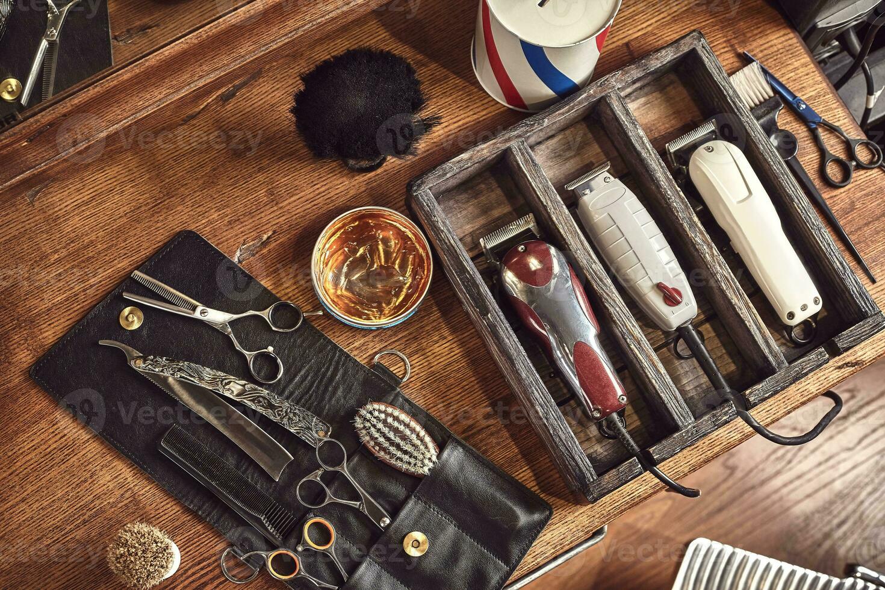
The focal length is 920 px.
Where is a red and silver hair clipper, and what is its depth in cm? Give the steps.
Pixel: (566, 329)
Edge pixels: (504, 228), (690, 496)
Apparent size = sqrt((690 - 504)**2 + (496 - 228)**2) = 326 px
Real size ~ 25.9 cm
Distance = focal length * real size / apparent size = 920 * 25.9 / 326 = 73.1 cm
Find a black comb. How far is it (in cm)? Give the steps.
Pixel: (228, 486)
Edge pixels: (165, 434), (288, 533)
Apparent size = sqrt((288 - 165)**2 + (533 - 434)**2) = 158 px
Real size ~ 13.2 cm
Distance = focal length * real size / apparent size = 920 * 13.2 / 158 = 76.9 cm
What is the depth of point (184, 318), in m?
0.778
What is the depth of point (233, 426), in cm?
76.5
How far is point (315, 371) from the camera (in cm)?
77.8
